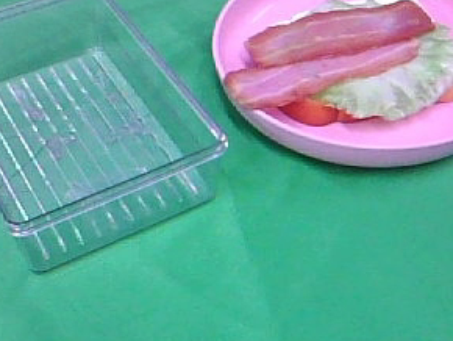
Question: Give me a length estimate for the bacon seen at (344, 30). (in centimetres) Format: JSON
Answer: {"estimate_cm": 13}

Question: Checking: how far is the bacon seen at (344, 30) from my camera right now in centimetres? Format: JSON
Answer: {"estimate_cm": 53}

